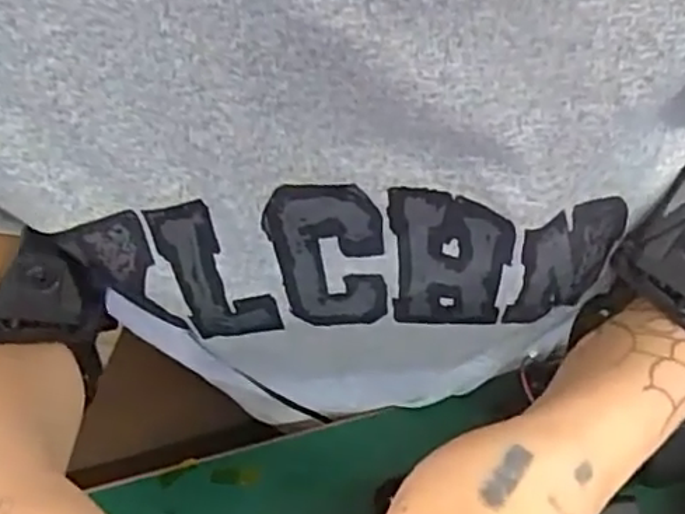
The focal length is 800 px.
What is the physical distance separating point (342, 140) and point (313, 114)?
14 mm

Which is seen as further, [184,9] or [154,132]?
[154,132]

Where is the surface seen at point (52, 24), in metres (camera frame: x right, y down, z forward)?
(-0.083, -0.067, 0.237)

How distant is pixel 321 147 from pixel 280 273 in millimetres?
58

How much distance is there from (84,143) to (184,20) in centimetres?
5.9

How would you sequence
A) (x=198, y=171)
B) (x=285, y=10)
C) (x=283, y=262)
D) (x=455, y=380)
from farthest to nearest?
(x=455, y=380) → (x=283, y=262) → (x=198, y=171) → (x=285, y=10)

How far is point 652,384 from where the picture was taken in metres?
0.264

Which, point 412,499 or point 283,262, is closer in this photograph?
point 412,499

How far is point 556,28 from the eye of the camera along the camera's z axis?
0.227 m

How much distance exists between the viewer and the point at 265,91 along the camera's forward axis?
24.4cm

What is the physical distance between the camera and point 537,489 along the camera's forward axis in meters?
0.228

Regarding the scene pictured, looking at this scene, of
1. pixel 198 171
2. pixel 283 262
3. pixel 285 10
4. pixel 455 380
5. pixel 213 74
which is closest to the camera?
pixel 285 10

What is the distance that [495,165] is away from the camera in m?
0.256

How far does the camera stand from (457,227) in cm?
27.7

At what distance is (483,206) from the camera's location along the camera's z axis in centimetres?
26.7

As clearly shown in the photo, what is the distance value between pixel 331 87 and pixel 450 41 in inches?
1.48

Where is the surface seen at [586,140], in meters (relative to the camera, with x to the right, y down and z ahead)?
(0.073, -0.035, 0.239)

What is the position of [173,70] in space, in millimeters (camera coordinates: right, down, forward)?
(-49, -54, 237)

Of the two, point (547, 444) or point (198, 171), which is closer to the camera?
point (547, 444)

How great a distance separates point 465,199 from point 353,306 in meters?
0.072

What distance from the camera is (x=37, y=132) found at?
263 millimetres

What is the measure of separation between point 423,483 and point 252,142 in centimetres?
11.9

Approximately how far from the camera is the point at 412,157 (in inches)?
10.31
